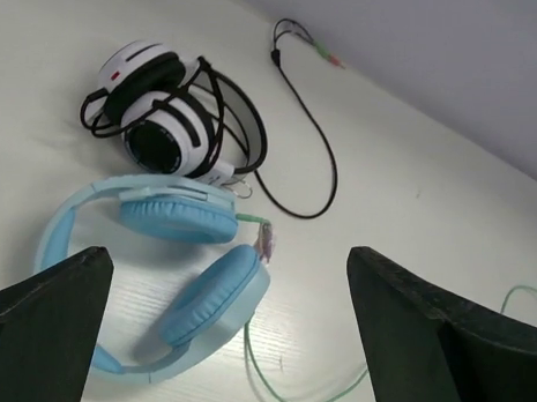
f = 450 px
Operator: If grasping right here misses the headphones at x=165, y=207, was the gripper too far to the right or left in the camera view?
Robot: Right.
Operator: In an unaltered print of this photo, which half, right or left, should you tell a friend to check for the headphones?
Robot: Left.
